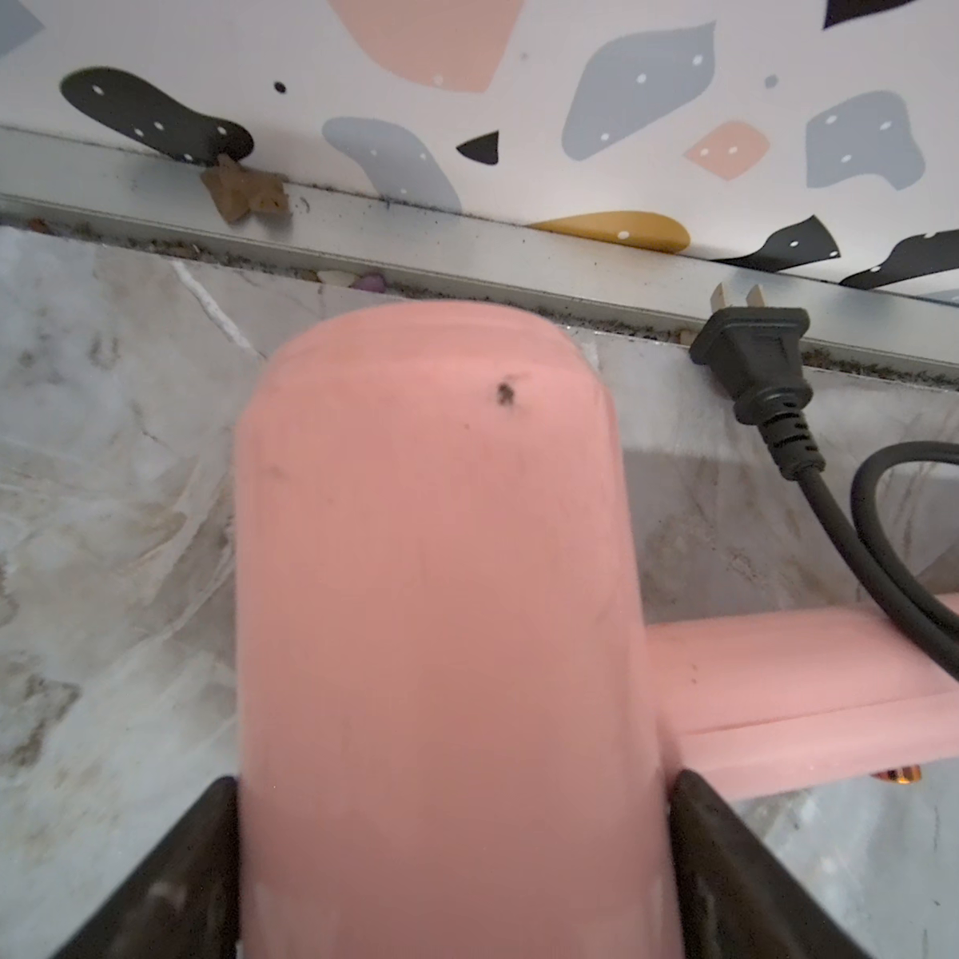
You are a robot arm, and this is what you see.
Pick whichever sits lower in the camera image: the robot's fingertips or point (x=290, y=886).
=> point (x=290, y=886)
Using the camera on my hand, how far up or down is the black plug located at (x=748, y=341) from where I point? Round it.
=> up 6 centimetres
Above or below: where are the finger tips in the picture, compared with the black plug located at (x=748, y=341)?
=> below
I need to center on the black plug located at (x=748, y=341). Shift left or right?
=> right
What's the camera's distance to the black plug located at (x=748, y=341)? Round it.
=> 15 centimetres
